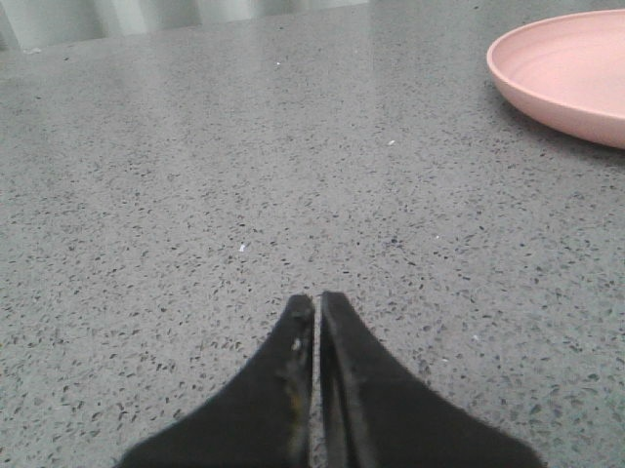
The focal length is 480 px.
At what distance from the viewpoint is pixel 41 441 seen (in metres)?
0.152

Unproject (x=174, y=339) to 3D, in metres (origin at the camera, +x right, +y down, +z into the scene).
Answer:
(-0.052, 0.047, 0.180)

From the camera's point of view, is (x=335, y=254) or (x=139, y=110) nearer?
(x=335, y=254)

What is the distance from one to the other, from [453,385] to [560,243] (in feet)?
0.280

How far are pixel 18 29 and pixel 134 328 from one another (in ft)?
2.019

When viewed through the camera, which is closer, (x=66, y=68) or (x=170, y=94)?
(x=170, y=94)

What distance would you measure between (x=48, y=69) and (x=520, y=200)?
0.514 m

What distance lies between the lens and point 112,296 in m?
0.204

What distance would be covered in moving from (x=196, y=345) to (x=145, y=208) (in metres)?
0.110

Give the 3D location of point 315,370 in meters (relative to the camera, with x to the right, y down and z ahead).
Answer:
(0.001, 0.047, 0.146)

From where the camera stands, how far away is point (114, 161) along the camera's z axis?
1.030ft

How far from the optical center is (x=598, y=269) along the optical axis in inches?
7.25

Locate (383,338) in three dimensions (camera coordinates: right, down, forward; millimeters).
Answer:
(25, 44, 169)

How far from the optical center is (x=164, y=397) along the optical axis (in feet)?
0.525

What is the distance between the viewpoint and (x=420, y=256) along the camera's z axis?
0.663 feet

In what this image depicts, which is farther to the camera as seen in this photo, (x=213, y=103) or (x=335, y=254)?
(x=213, y=103)

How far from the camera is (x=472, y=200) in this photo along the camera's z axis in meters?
0.231

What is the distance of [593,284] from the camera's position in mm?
178

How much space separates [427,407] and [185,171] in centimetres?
24.8

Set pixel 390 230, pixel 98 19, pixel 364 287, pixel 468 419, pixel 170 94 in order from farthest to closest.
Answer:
pixel 98 19 > pixel 170 94 > pixel 390 230 > pixel 364 287 > pixel 468 419

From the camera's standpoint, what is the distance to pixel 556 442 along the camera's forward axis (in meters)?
0.133

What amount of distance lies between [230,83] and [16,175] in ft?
0.598

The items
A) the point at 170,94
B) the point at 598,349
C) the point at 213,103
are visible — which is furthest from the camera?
the point at 170,94
